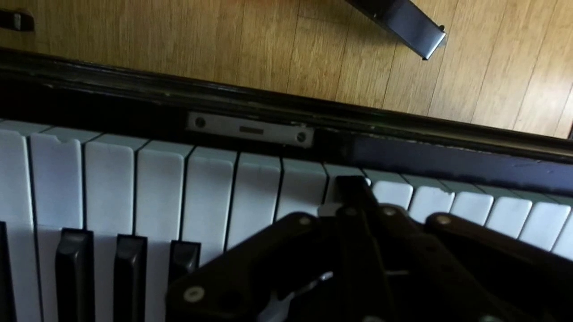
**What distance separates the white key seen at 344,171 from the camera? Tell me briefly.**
That's 0.179 m.

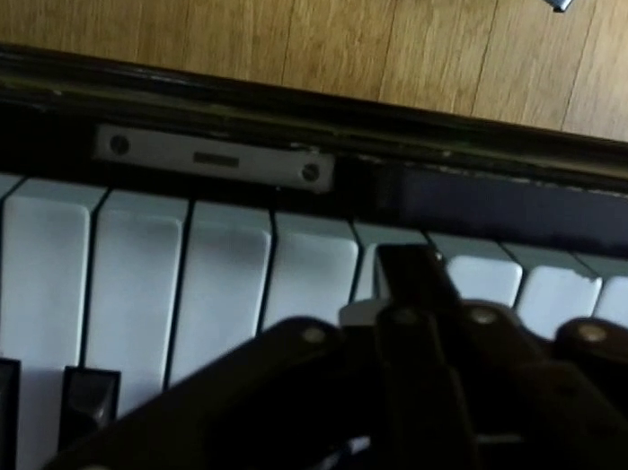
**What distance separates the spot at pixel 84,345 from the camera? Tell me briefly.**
That's 0.181 m.

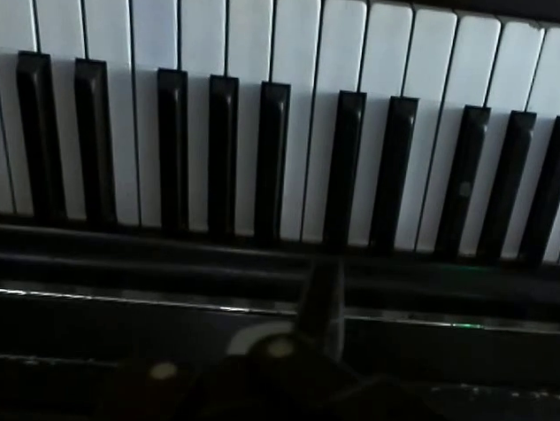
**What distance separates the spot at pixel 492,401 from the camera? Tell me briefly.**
That's 0.352 m.

